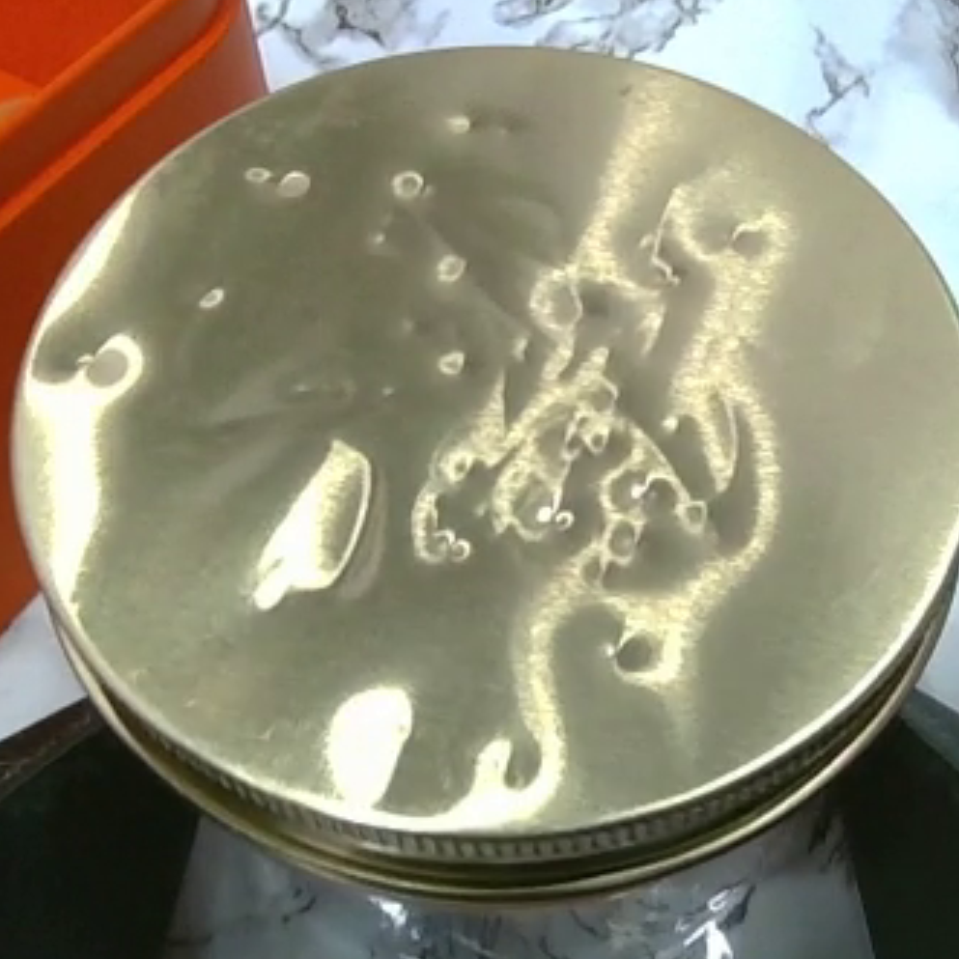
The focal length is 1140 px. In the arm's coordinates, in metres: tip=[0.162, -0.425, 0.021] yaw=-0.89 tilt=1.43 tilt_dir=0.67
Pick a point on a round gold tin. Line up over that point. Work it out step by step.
Round gold tin: pixel (499, 430)
Where the gripper would land: (512, 690)
Error right in the image ≈ 0.000 m
Error up in the image ≈ -0.006 m (as if seen from straight overhead; perspective puts the point's pixel above the landing spot)
Image right, in the arm's axes = (cos(yaw), sin(yaw)) = (cos(-0.89), sin(-0.89)) = (0.629, -0.777)
Image up, in the arm's axes = (-sin(yaw), cos(yaw)) = (0.777, 0.629)
Move = error right * image right + error up * image up = 0.000 * (0.629, -0.777) + (-0.006) * (0.777, 0.629) = (-0.005, -0.004) m
Goal = tip + move = (0.162, -0.425) + (-0.005, -0.004) = (0.157, -0.429) m
Distance to move = sqrt((-0.005)^2 + (-0.004)^2) = 0.006 m
Lined up already (within 0.02 m)? 0.006 < 0.02, so yes
